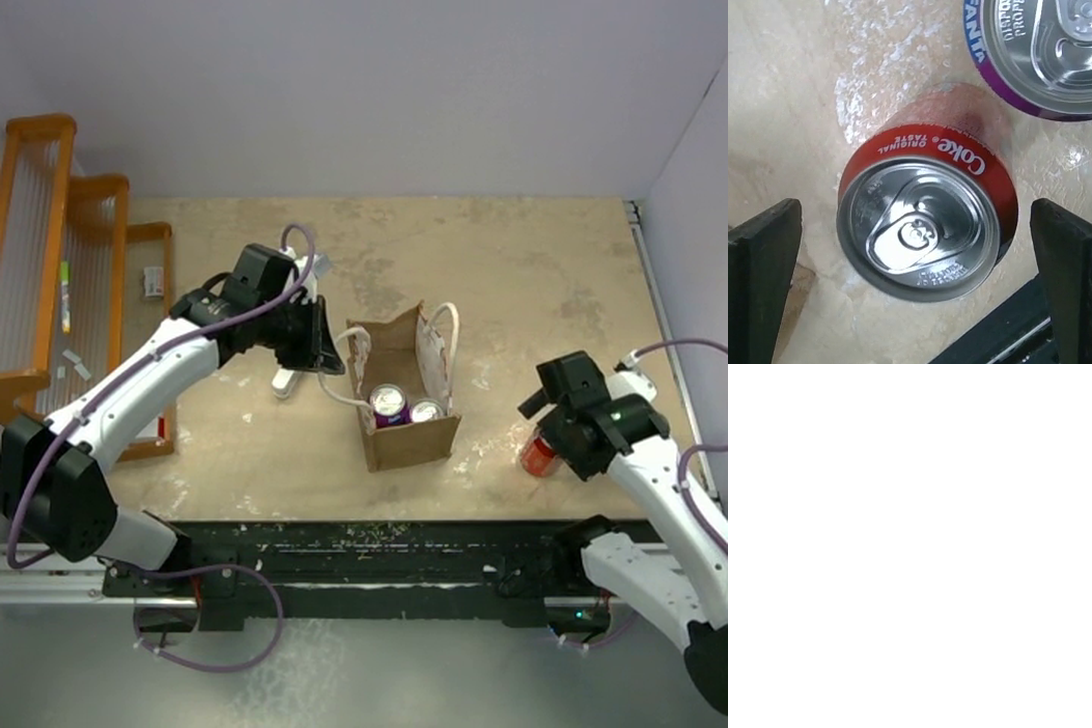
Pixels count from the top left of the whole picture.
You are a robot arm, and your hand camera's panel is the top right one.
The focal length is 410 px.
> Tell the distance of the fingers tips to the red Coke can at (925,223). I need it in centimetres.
2.3 centimetres
